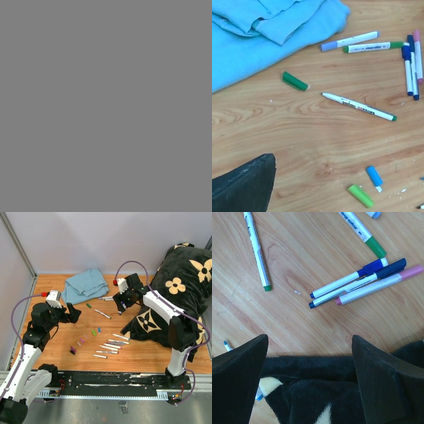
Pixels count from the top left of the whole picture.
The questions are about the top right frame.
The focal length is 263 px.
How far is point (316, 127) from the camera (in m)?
0.40
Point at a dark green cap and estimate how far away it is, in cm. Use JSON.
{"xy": [294, 81], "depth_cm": 40.3}
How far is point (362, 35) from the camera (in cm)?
47.6
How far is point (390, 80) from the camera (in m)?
0.47
